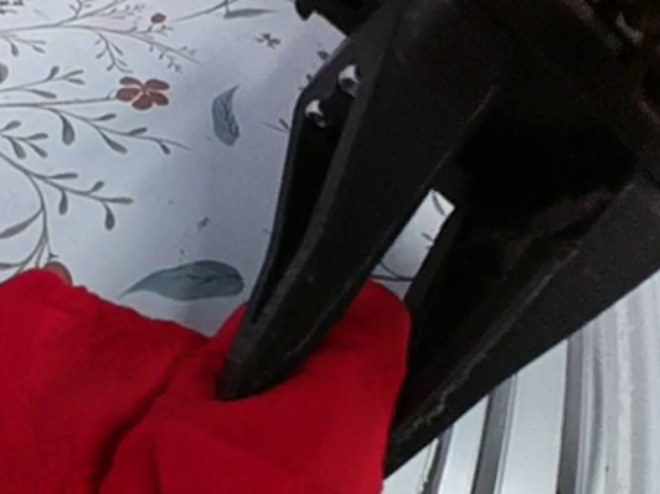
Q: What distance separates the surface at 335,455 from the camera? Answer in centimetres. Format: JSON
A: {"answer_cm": 9.1}
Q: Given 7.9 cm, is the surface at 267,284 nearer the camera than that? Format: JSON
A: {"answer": false}
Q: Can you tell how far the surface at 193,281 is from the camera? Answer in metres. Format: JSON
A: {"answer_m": 0.149}
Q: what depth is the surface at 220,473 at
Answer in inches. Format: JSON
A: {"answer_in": 3.3}
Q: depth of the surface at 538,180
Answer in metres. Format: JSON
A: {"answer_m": 0.124}
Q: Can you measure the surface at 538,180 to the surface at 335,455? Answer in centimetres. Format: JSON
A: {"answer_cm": 7.1}
